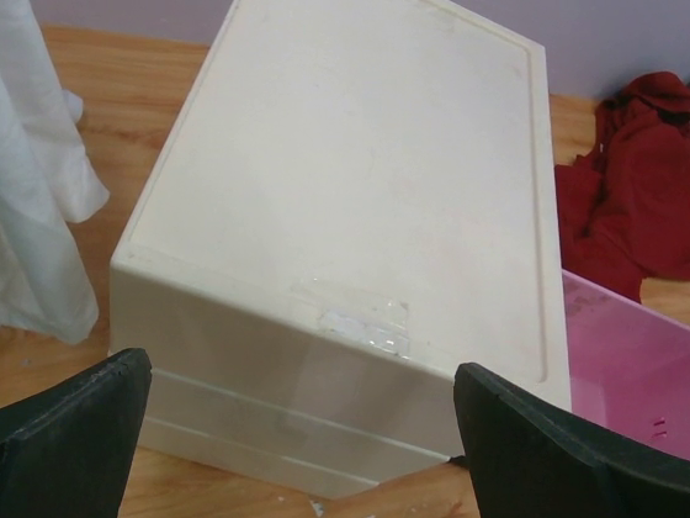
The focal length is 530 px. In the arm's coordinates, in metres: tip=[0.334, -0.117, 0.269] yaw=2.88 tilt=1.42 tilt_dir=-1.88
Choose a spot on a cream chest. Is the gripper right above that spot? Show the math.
Cream chest: pixel (350, 199)
Spot straight below the gripper: (188, 514)
Offset right in the picture: about 0.023 m
Offset up in the picture: about 0.083 m
Picture right, in the arm's axes = (cos(yaw), sin(yaw)) = (cos(2.88), sin(2.88)) = (-0.966, 0.259)
Picture up, in the arm's axes = (-sin(yaw), cos(yaw)) = (-0.259, -0.966)
Move = offset right * picture right + offset up * picture up = 0.023 * (-0.966, 0.259) + 0.083 * (-0.259, -0.966) = (-0.044, -0.074) m
Goal = tip + move = (0.334, -0.117) + (-0.044, -0.074) = (0.290, -0.191) m
Distance to move = sqrt((-0.044)^2 + (-0.074)^2) = 0.086 m
Lined up (within 0.02 m)? 0.086 >= 0.02, so no
